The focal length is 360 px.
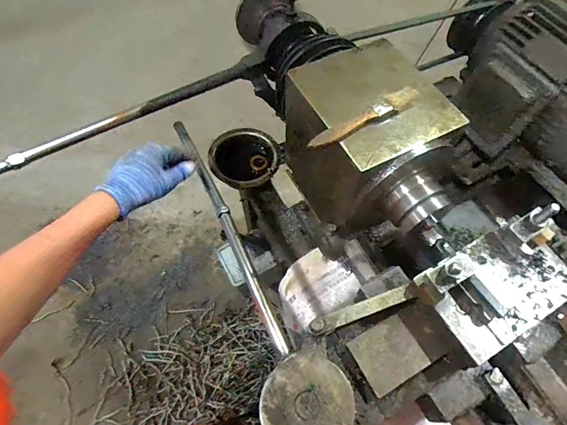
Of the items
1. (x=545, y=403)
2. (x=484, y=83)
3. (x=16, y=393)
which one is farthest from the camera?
(x=16, y=393)

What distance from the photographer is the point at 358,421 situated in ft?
1.291

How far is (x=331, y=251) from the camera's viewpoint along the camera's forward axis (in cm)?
52.8

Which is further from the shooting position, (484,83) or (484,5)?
(484,5)

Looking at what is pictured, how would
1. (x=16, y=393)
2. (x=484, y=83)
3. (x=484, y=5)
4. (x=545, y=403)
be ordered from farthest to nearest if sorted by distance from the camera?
(x=16, y=393) > (x=484, y=5) > (x=484, y=83) > (x=545, y=403)

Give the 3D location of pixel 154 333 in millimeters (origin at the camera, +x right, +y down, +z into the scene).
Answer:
(-439, 416, 1260)

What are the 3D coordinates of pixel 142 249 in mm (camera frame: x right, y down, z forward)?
(-547, 147, 1441)

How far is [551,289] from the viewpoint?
40.5 cm

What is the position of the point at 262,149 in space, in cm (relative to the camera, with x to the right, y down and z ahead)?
(-3.9, -12.2, 69.9)

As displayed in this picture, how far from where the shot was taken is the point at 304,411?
37.7 cm

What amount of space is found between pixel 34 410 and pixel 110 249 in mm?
557

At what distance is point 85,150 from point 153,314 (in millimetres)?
889

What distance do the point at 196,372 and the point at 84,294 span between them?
51.5 cm

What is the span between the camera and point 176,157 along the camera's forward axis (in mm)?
501

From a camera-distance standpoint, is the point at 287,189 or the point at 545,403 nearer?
the point at 545,403

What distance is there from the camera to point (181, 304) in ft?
4.335

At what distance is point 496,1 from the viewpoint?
1.954 feet

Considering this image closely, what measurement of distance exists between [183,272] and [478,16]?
1.205 metres

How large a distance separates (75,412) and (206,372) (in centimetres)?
43.2

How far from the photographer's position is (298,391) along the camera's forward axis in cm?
38.8

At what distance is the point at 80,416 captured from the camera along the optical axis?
1.179 meters

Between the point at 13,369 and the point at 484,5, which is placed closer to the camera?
the point at 484,5

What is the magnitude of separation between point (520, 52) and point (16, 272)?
2.333 ft
